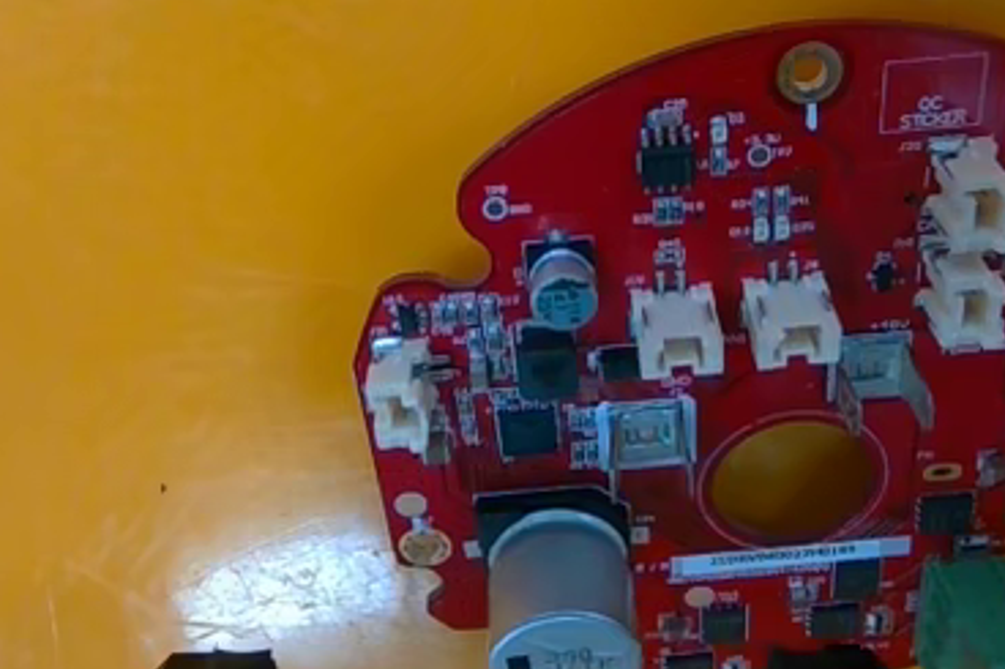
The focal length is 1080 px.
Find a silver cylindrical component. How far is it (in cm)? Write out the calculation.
Position in the image: (561, 604)
Endpoints: (490, 611), (632, 611)
Size in pixels = 632 - 490 = 142 px
True size: about 1.5 cm
Distance = focal length * true size / size in pixels = 1080 * 1.5 / 142 = 11.4 cm
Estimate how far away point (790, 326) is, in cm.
10.2
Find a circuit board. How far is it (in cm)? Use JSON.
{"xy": [916, 247], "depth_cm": 10.6}
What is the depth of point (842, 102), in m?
0.10
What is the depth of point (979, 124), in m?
0.10
